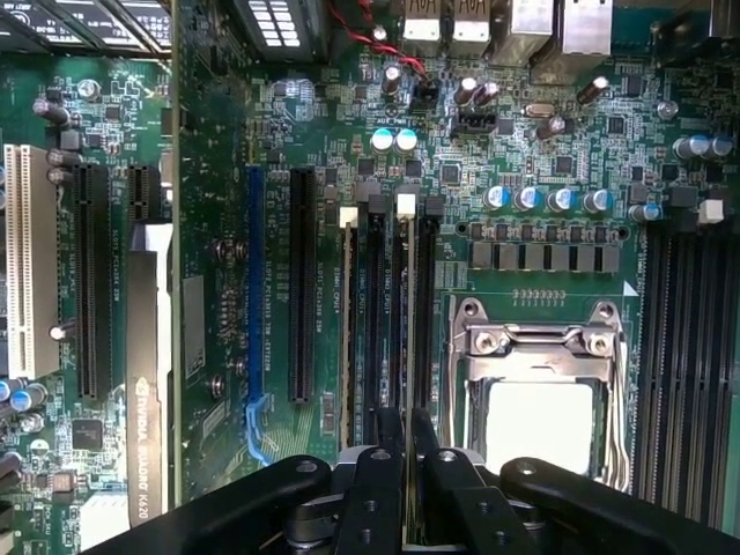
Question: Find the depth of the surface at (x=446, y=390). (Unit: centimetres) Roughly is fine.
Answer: Approx. 18 cm.

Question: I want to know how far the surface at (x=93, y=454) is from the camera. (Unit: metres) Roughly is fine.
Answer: Approx. 0.18 m.

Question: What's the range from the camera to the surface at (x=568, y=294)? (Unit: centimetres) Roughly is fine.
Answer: Approx. 18 cm.

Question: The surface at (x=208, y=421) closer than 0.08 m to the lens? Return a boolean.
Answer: False

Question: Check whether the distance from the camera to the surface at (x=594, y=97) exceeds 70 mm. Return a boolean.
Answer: True

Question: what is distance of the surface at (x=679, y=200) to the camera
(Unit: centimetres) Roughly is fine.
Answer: Approx. 18 cm.

